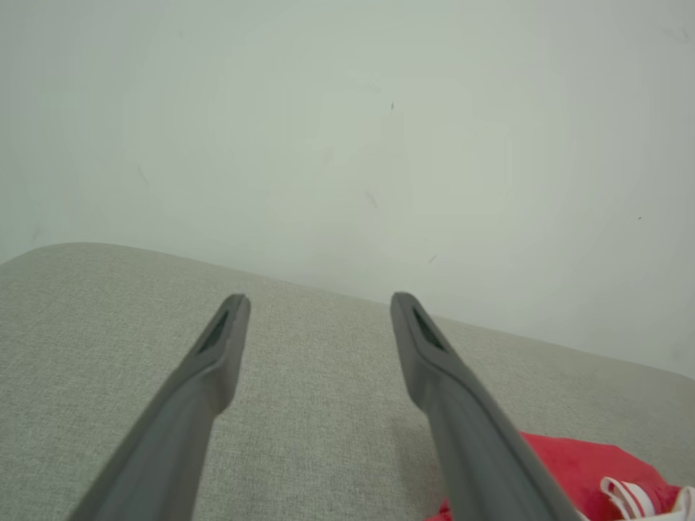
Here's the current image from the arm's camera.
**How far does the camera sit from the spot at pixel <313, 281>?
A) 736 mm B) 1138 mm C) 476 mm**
A

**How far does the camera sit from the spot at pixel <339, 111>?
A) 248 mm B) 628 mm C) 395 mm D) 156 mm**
B

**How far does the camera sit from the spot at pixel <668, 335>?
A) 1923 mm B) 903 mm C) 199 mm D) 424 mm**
B

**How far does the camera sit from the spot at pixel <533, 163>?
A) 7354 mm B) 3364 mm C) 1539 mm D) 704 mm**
D

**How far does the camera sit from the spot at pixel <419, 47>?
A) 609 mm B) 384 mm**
A

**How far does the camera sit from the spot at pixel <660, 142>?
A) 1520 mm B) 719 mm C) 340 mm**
B

